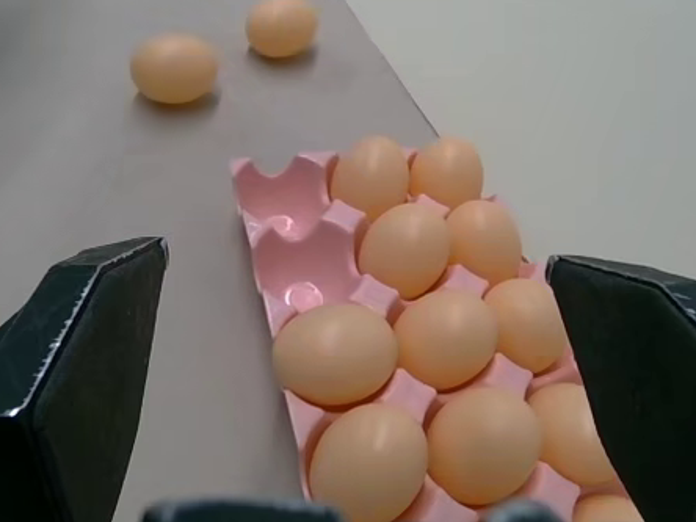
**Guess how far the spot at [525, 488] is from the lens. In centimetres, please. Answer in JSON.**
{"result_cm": 22}

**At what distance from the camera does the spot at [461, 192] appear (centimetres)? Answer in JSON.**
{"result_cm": 32}

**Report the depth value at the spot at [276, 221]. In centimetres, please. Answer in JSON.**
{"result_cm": 31}

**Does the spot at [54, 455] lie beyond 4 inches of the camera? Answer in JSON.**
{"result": false}

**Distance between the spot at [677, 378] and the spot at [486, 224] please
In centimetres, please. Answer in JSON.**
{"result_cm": 21}

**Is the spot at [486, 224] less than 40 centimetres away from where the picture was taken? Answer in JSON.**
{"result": true}

